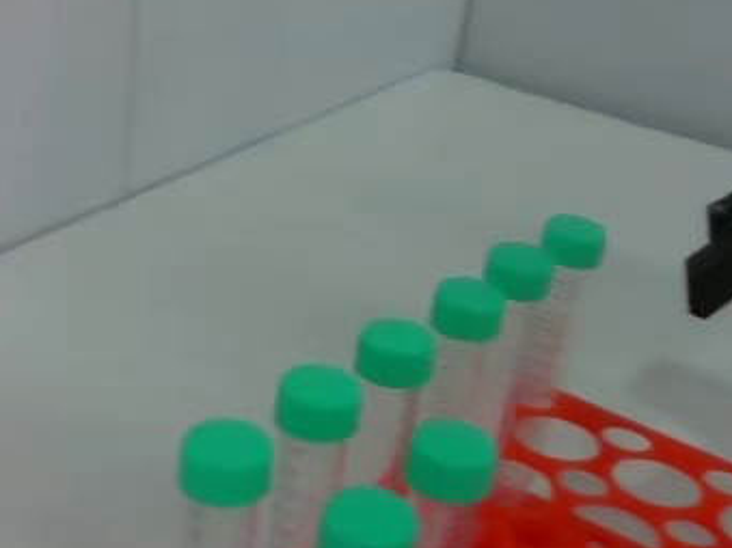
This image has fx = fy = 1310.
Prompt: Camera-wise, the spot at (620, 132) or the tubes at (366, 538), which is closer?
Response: tubes at (366, 538)

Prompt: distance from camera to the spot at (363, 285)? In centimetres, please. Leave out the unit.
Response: 64.5

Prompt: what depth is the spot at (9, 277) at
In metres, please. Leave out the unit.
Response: 0.593

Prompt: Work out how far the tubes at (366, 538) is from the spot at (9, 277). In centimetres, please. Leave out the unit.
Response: 37.0

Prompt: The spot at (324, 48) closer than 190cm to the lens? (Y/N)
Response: Y

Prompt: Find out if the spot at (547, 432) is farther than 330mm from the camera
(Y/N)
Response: Y

